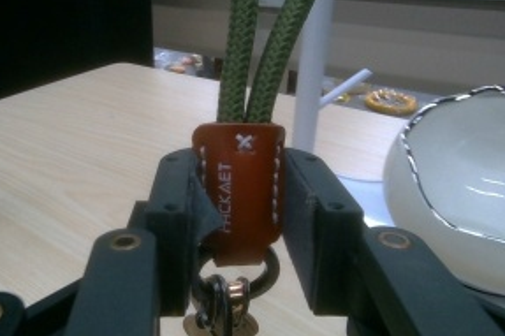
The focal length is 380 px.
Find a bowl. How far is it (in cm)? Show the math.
Position in the image: (479, 171)
Edge pixels: (480, 88), (480, 289)
Span in pixels = 289 - 88 = 201 px
Real span ≈ 12.9 cm
Distance from the camera = focal length * real span / span in pixels = 380 * 12.9 / 201 = 24.4 cm
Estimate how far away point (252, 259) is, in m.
0.09
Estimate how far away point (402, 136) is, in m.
0.25
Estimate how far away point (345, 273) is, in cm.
7.4
